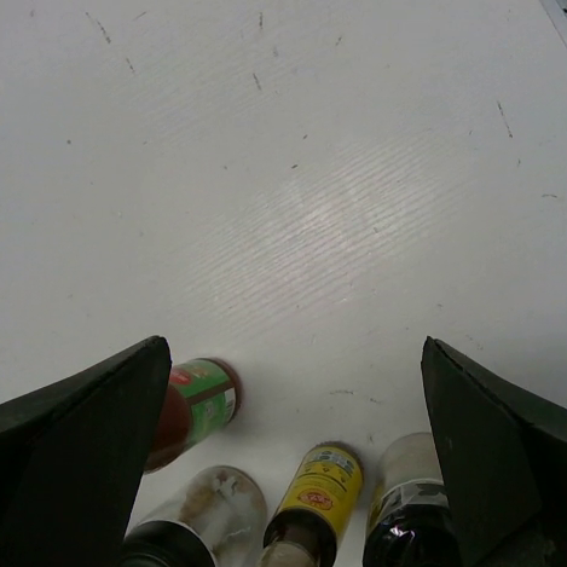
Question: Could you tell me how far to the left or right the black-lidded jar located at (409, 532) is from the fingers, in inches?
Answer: 1.9 right

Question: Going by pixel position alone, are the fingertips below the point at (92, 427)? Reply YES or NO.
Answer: NO

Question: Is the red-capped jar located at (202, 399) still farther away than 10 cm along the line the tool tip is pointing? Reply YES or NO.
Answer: NO

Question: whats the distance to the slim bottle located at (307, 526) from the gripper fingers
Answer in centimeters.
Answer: 11.8

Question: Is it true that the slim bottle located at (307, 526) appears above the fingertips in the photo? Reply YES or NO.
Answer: NO

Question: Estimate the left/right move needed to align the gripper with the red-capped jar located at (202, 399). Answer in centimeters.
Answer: 6.1 left

